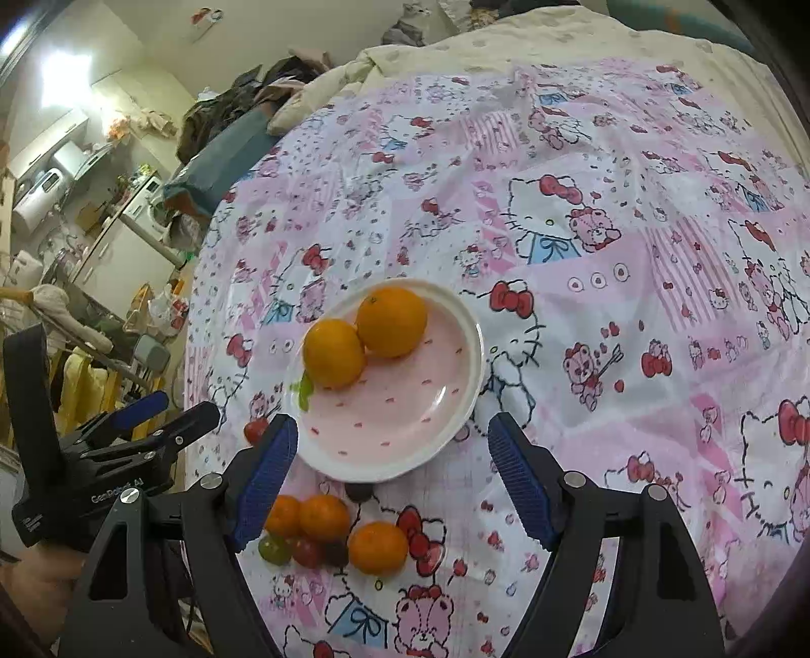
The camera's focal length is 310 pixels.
Imagine arms parked at each side of the frame. Which arm, right or left, would need to stretch more to reach the pink Hello Kitty cloth at (617,227)?
Left.
Turned upside down by a half turn, would the image show the pink Hello Kitty cloth at (617,227) in its right half?
No.
